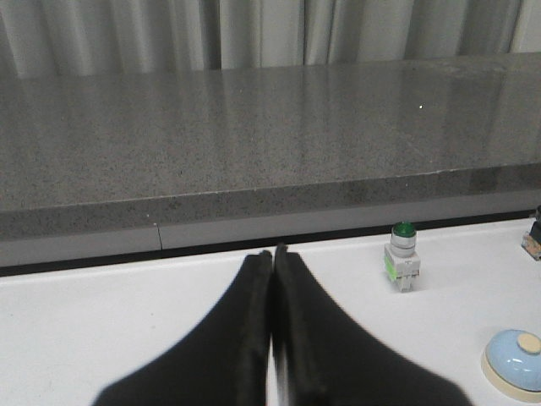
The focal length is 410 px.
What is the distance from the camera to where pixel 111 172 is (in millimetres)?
573

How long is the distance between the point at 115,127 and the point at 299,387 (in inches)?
28.75

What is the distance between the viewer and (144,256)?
573 mm

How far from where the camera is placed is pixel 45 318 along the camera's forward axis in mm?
471

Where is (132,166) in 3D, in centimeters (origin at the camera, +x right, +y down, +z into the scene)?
(-19.6, -2.5, 58.8)

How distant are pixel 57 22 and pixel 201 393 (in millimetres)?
1137

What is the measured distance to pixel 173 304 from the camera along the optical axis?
19.16 inches

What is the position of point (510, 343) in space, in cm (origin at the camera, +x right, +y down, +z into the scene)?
(22.1, 14.7, 38.6)

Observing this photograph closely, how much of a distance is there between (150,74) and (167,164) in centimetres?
54.1

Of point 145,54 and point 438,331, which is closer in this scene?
point 438,331

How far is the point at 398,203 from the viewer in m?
0.570

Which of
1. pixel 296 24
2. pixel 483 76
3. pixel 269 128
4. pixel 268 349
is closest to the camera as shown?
pixel 268 349

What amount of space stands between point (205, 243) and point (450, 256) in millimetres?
325

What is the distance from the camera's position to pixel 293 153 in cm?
61.5

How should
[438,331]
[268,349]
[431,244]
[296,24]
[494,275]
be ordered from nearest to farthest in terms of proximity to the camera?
[268,349]
[438,331]
[494,275]
[431,244]
[296,24]

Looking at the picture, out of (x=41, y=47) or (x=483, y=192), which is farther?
(x=41, y=47)

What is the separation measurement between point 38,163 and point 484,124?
2.289ft

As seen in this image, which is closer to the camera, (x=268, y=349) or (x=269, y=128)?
(x=268, y=349)

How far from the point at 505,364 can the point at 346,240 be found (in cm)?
24.9

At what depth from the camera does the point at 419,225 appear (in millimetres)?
602

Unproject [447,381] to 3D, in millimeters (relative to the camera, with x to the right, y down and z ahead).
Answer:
(26, 29, 61)

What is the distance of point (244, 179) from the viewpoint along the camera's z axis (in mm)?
545

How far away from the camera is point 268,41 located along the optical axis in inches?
41.90
